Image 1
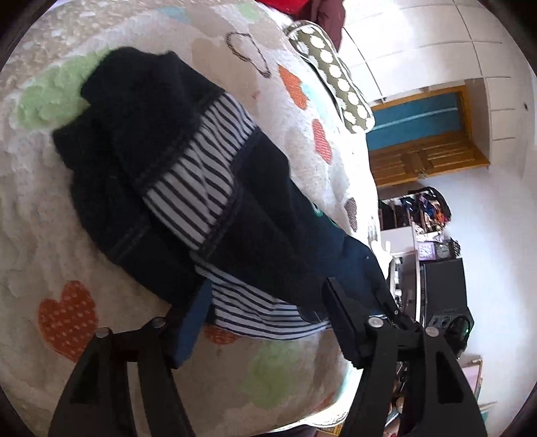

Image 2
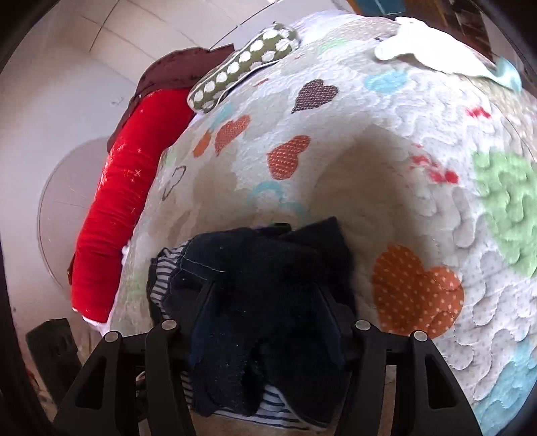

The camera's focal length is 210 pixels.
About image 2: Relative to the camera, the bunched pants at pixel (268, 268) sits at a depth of 4.4 inches.
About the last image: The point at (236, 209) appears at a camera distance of 8.9 inches.
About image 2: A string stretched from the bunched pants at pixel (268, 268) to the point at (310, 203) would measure 2.8 inches.
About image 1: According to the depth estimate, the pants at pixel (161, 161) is 3.6 inches from the camera.
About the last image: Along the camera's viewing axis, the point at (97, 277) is 17.6 inches out.
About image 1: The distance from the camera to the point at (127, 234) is 3.4 inches.
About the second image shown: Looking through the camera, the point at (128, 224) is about 21.8 inches away.
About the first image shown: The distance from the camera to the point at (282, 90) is 11.1 inches.
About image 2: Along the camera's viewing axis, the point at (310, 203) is 6.3 inches out.
